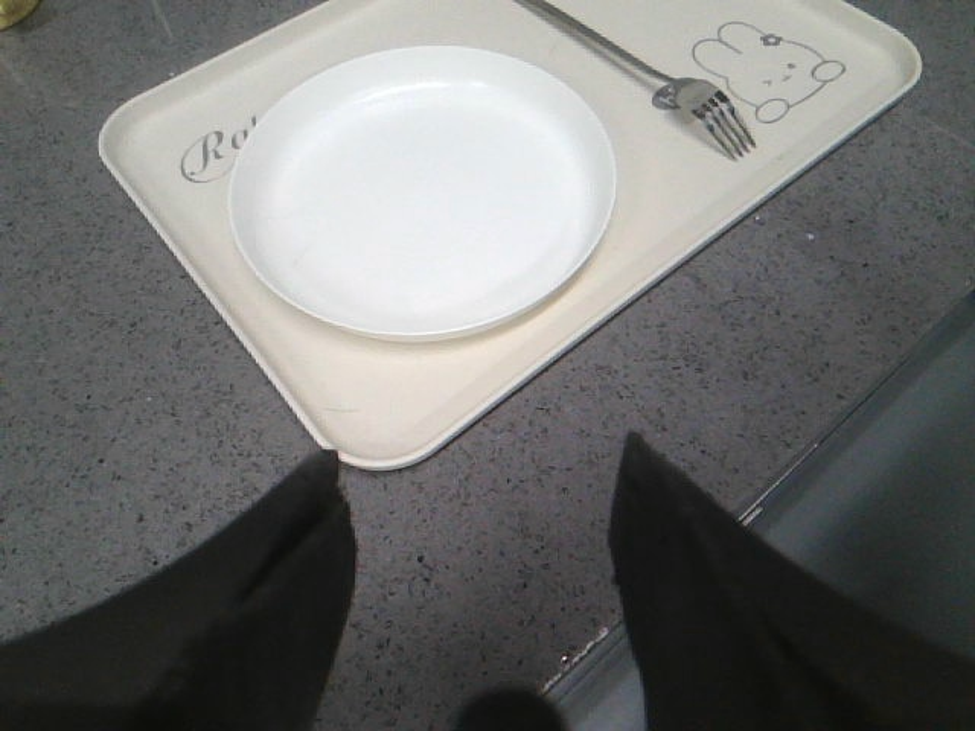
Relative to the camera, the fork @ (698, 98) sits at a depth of thirty-nine centimetres.
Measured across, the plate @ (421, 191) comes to eighteen centimetres.
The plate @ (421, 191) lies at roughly thirty-seven centimetres from the camera.
